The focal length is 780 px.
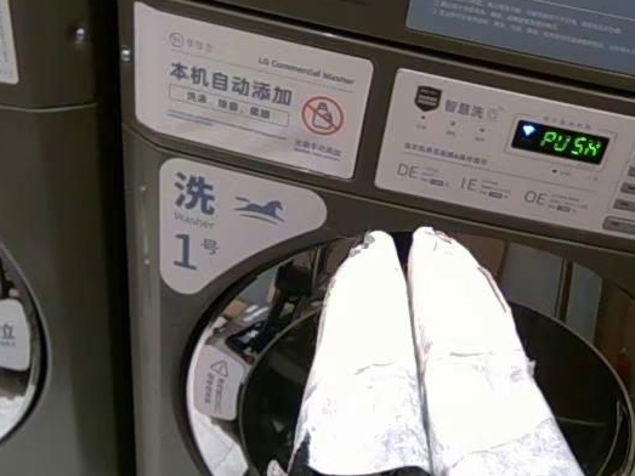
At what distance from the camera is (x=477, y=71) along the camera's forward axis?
58.0cm

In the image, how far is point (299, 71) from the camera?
60.8cm

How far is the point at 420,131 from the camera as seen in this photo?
61.5 centimetres

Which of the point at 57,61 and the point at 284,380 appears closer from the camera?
the point at 57,61

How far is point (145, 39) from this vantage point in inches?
24.86

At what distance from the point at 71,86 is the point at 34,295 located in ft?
0.81

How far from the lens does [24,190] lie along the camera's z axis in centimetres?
75.5

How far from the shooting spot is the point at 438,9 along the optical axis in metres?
0.56

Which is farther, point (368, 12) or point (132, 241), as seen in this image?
point (132, 241)

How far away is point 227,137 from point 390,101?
139mm

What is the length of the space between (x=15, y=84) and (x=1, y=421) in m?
0.46

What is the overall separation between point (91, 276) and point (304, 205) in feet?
0.93

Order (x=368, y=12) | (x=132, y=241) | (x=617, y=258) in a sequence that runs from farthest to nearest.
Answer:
(x=132, y=241)
(x=617, y=258)
(x=368, y=12)

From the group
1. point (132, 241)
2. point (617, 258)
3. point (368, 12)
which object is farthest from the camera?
point (132, 241)

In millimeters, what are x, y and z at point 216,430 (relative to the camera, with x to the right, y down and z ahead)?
(-113, 215, 874)

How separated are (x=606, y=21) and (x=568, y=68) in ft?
0.13

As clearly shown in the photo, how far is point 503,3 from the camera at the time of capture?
548 millimetres

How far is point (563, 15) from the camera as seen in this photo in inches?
21.46

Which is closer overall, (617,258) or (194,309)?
(617,258)

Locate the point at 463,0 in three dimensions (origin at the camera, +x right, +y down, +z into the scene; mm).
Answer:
(100, -162, 551)

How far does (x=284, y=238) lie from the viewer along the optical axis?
2.309 ft

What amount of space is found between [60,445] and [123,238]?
0.32 m

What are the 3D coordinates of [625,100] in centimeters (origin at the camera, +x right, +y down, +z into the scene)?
(22.4, -10.0, 57.6)
